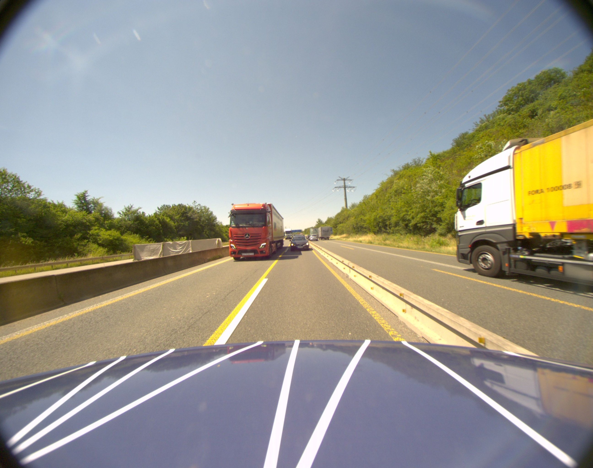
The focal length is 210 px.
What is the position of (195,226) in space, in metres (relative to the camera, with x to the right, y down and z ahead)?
(-29.31, -2.73, 59.72)

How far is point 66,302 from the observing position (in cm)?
532

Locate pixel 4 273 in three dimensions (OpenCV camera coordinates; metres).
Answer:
(-24.69, 3.12, 17.54)

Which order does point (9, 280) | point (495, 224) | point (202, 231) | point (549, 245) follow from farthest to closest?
point (202, 231), point (9, 280), point (495, 224), point (549, 245)

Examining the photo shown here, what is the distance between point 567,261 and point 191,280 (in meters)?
10.8

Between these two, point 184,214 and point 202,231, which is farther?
point 202,231

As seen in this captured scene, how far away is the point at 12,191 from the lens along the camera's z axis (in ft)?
78.0

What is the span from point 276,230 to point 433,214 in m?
14.9

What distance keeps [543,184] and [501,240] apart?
1.72 meters

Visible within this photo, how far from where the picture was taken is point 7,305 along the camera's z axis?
14.1 ft

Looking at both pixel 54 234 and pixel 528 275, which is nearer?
pixel 528 275

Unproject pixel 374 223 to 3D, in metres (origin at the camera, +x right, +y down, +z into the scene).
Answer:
(12.61, -2.13, 34.34)

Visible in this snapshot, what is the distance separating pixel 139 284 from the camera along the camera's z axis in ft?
25.2

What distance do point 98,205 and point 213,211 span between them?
4143 centimetres

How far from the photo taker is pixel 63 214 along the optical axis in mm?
28847

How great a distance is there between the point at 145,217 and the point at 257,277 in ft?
146

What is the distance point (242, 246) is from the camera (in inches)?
512

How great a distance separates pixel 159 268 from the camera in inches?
358

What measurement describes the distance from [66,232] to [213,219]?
45519mm

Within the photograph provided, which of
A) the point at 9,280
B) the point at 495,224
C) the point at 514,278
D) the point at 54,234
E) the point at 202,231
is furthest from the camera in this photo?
the point at 202,231

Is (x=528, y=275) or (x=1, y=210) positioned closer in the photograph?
(x=528, y=275)

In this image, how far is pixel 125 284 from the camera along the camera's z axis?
7127 mm

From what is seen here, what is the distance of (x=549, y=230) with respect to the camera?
4792 millimetres
